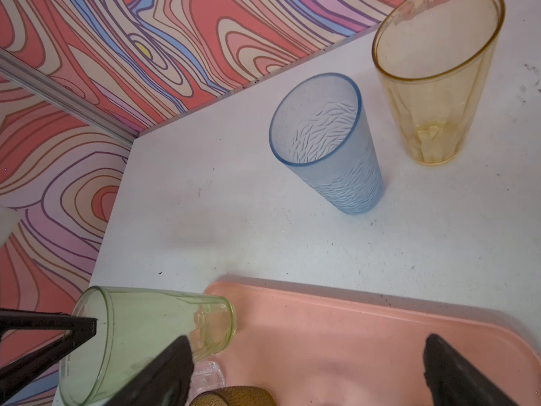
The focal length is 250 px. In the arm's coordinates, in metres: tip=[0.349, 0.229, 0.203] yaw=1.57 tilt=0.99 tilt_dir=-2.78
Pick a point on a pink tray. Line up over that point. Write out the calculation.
Pink tray: pixel (333, 354)
Going straight down, the gripper lands at: (388, 335)
Gap right in the image: about -0.060 m
Gap up in the image: about -0.017 m
Image right, in the arm's axes = (cos(yaw), sin(yaw)) = (cos(1.57), sin(1.57)) = (0.001, 1.000)
Image up, in the arm's axes = (-sin(yaw), cos(yaw)) = (-1.000, 0.001)
Move = gap right * image right + gap up * image up = -0.060 * (0.001, 1.000) + (-0.017) * (-1.000, 0.001) = (0.017, -0.060) m
Goal = tip + move = (0.349, 0.229) + (0.017, -0.060) = (0.366, 0.169) m
Length of the move = sqrt(0.017^2 + (-0.060)^2) = 0.062 m
Lined up before moving (within 0.02 m)? 0.062 >= 0.02, so no
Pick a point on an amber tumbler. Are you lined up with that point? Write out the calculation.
Amber tumbler: pixel (448, 22)
Going straight down, the gripper lands at: (388, 335)
Gap right in the image: about 0.099 m
Gap up in the image: about 0.210 m
Image right, in the arm's axes = (cos(yaw), sin(yaw)) = (cos(1.57), sin(1.57)) = (0.001, 1.000)
Image up, in the arm's axes = (-sin(yaw), cos(yaw)) = (-1.000, 0.001)
Move = gap right * image right + gap up * image up = 0.099 * (0.001, 1.000) + 0.210 * (-1.000, 0.001) = (-0.210, 0.099) m
Goal = tip + move = (0.349, 0.229) + (-0.210, 0.099) = (0.139, 0.328) m
Length of the move = sqrt((-0.210)^2 + 0.099^2) = 0.232 m
Lined up (within 0.02 m)? 0.232 >= 0.02, so no
